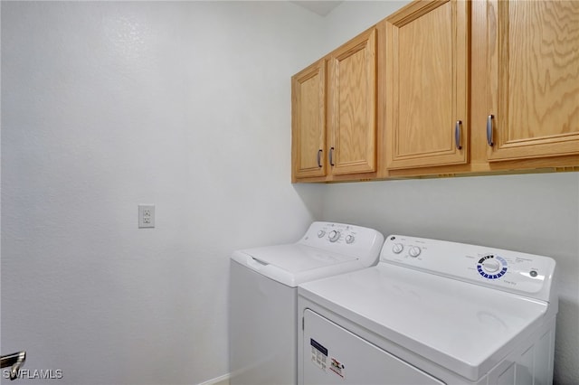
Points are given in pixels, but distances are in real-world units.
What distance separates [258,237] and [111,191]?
888mm

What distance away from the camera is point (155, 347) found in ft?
5.04

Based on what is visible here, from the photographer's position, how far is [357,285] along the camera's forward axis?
3.69ft

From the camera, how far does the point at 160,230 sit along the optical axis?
1.53 m

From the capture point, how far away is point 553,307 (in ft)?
3.02

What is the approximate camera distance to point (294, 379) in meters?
1.11

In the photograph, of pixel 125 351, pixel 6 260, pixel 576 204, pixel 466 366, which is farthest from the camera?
pixel 125 351

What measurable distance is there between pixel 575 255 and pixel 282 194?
4.80 ft

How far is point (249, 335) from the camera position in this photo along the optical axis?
147 centimetres

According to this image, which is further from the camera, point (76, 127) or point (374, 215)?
point (374, 215)

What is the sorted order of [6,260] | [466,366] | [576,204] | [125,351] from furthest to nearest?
1. [125,351]
2. [6,260]
3. [576,204]
4. [466,366]

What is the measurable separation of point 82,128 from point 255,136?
3.05 feet

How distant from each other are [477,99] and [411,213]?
0.75 meters

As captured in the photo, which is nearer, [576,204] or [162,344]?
[576,204]

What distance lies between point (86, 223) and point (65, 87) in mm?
666

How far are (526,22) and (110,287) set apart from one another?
2.05 m

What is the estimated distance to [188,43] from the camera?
1597 millimetres

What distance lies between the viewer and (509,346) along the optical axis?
71 centimetres

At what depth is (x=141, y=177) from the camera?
4.87 feet

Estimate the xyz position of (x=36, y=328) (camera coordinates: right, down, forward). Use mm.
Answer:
(-1181, 636, 1272)

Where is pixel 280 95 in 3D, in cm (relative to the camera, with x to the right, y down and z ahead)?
(-6, -69, 192)

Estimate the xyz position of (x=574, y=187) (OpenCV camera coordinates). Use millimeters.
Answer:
(1053, -18, 1009)

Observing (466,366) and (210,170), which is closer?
(466,366)
